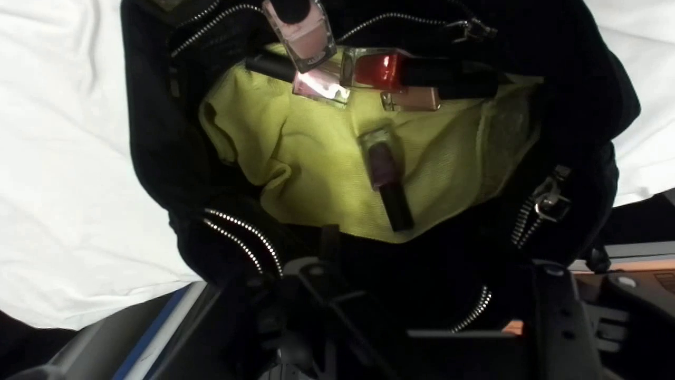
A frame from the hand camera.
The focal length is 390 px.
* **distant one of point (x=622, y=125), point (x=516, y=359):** point (x=622, y=125)
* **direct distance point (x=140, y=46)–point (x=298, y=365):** 16.4 cm
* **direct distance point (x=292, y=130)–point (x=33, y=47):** 24.0 cm
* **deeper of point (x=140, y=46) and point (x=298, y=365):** point (x=140, y=46)
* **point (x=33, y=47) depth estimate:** 34.2 cm
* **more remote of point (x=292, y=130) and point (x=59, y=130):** point (x=59, y=130)
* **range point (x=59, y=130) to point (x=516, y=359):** 45.5 cm
